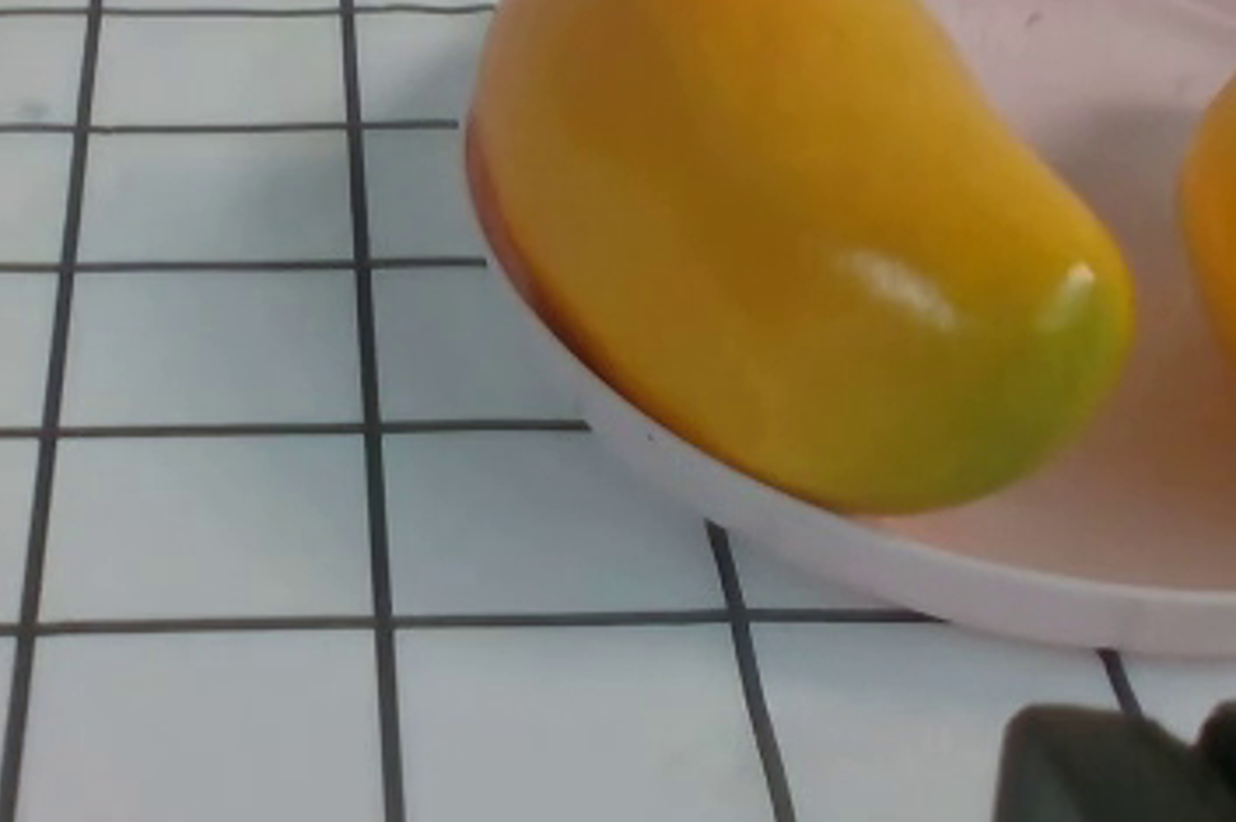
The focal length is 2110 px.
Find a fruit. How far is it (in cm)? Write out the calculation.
Location: (751, 180)
Endpoints: (596, 366), (964, 69)
Size in the image = sqrt((964 - 596)^2 + (366 - 69)^2) = 473 px
Actual size: about 6.2 cm
Depth = focal length * actual size / size in the image = 2110 * 6.2 / 473 = 27.7 cm
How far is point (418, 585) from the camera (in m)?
0.29
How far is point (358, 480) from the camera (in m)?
0.31
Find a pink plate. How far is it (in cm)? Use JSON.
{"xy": [1185, 529], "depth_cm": 29.7}
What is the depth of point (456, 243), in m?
0.35
